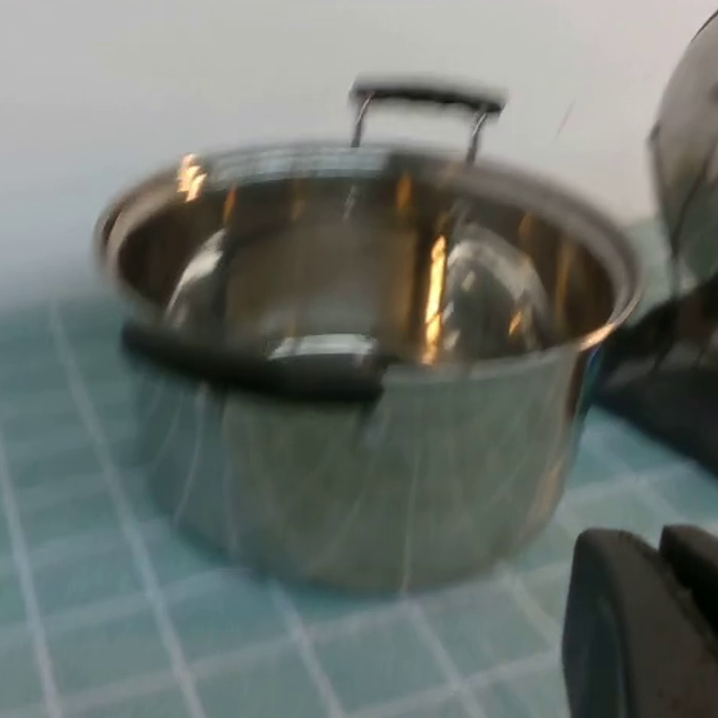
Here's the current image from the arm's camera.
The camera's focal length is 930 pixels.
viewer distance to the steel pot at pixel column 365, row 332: 55.8 centimeters
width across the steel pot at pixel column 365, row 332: 24.6 centimeters
